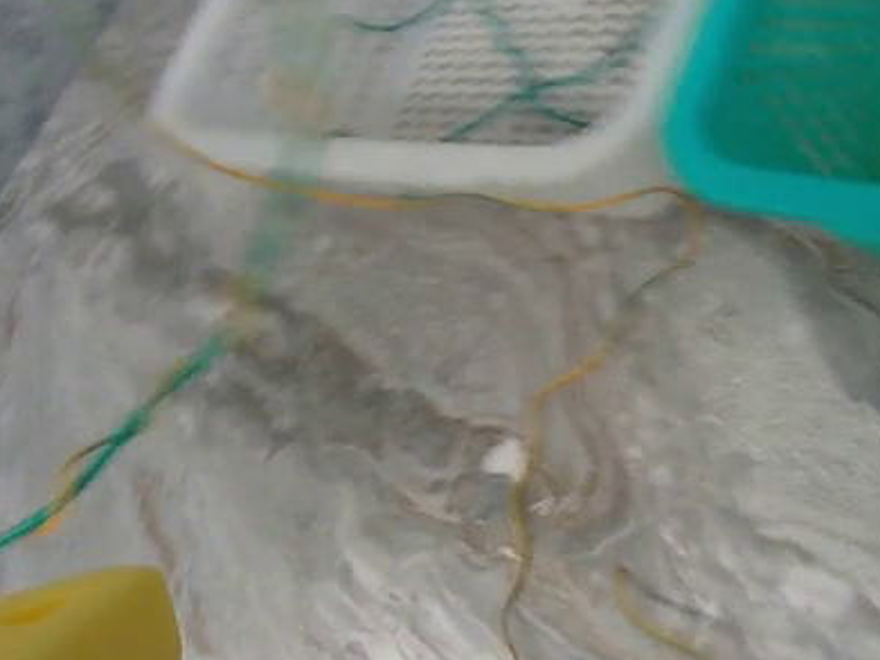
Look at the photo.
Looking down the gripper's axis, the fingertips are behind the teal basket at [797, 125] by 228 millimeters.
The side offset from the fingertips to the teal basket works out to 78 millimeters right.
